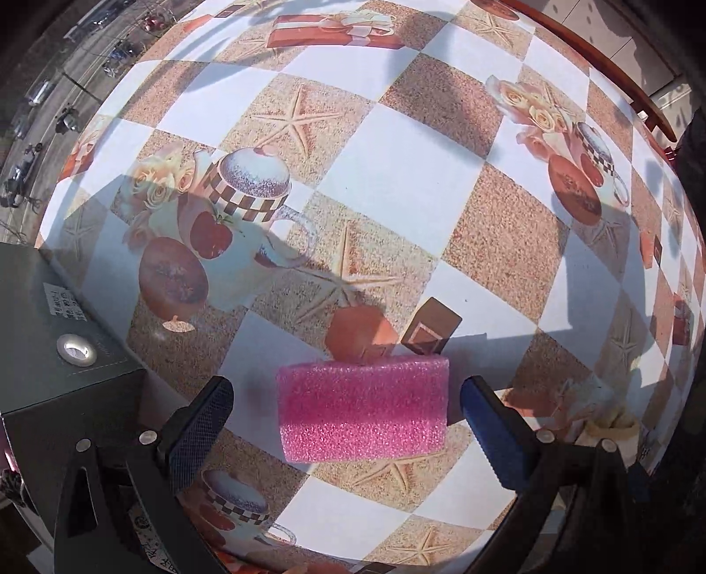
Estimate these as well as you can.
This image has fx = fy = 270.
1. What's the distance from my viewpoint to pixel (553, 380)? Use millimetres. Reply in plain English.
Pixel (553, 380) has a depth from the camera of 115 mm.
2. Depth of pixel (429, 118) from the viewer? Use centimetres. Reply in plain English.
From the lens, pixel (429, 118) is about 11.5 cm away.
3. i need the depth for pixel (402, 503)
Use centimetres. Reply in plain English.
Looking through the camera, pixel (402, 503) is about 11.8 cm away.
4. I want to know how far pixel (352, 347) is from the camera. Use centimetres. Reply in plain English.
The camera sees pixel (352, 347) at a depth of 11.8 cm.
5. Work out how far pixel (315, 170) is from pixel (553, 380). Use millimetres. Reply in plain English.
Measured in 3D, the distance from pixel (315, 170) to pixel (553, 380) is 169 mm.
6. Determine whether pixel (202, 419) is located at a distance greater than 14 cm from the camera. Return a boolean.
False
